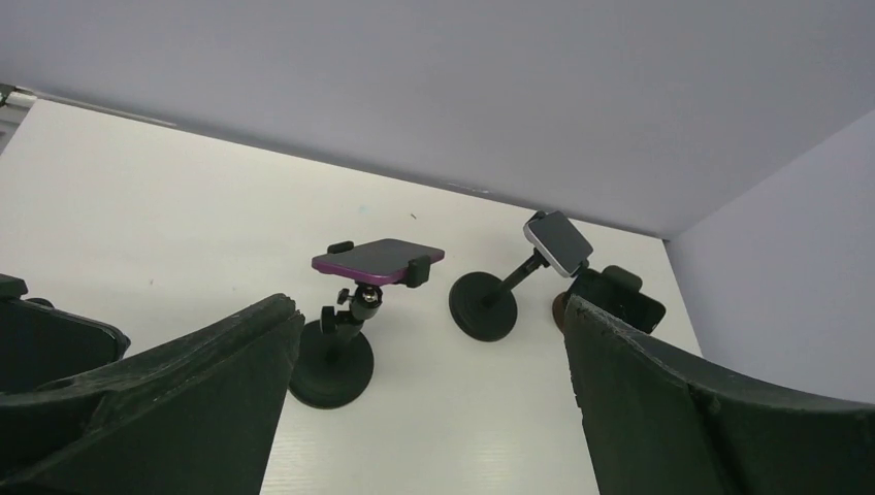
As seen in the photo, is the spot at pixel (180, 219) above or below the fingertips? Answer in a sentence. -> The spot at pixel (180, 219) appears above the fingertips in the photo.
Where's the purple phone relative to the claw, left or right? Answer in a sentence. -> The answer is left.
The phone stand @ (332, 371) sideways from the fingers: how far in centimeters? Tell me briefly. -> Probably 13.2 cm to the left.
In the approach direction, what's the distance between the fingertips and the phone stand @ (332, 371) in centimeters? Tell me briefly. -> 14.7 cm from the fingertips.
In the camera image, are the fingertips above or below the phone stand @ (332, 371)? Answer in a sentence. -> In the camera image, the fingertips are above the phone stand @ (332, 371).
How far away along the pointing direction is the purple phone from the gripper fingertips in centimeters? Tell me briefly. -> 14.8 cm in the pointing direction.
